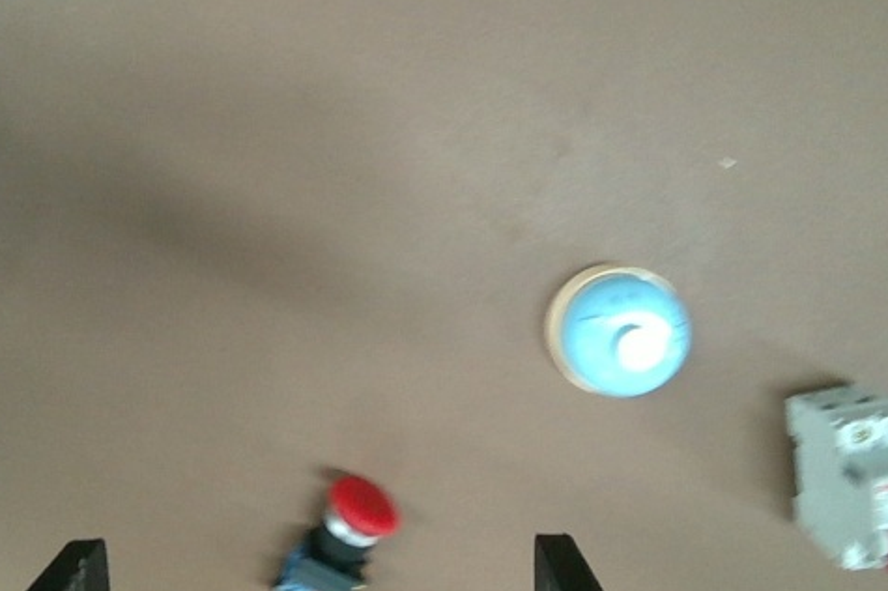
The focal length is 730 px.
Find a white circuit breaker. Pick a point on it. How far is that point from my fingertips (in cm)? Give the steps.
Where the fingertips would meet: pixel (321, 548), depth ~ 16.4 cm
White circuit breaker: pixel (877, 498), depth ~ 31.5 cm
Forward = object depth - fingertip depth = 31.5 - 16.4 = 15.1 cm
Right of the fingertips ~ 23.5 cm
Down from the fingertips ~ 3.4 cm
Total distance = sqrt(forward**2 + right**2 + down**2) = sqrt(15.1**2 + 23.5**2 + 3.4**2) = 28.1 cm
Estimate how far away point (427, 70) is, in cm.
33.9
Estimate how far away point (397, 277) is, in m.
0.359
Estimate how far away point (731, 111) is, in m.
0.343
